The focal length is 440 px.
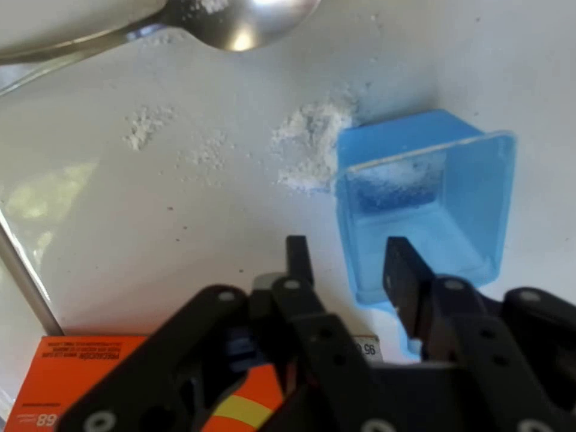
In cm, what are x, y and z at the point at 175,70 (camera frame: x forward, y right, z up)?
(17.2, -4.4, 5.7)

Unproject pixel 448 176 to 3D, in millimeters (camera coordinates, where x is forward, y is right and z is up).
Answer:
(200, 71, 18)

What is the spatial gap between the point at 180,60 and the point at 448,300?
12.8 cm

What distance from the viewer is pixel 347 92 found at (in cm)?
18.1

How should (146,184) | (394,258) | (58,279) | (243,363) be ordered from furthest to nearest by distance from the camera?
(58,279) → (146,184) → (394,258) → (243,363)

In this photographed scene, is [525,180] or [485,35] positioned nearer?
[485,35]

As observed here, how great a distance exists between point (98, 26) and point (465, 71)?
0.142 meters

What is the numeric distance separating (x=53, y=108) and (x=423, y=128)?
151 millimetres

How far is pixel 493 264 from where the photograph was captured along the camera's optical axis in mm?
182

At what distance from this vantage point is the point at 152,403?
0.082 m

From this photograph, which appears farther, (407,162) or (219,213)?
(219,213)

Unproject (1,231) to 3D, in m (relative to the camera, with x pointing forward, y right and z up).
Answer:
(0.225, -0.151, -0.008)

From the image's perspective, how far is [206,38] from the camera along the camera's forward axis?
0.513ft

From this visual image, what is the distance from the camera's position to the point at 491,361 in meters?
0.091

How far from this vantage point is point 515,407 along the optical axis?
0.076m

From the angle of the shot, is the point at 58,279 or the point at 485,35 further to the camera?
the point at 58,279

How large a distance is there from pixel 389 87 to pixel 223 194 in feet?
0.293

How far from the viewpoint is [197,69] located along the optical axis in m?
0.171

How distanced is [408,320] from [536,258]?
5.82 inches

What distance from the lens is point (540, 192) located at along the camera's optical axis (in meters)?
0.223

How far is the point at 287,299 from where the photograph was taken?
0.120 meters

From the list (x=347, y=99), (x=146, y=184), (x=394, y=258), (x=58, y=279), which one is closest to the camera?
(x=394, y=258)

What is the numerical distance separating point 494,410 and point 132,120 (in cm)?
16.6
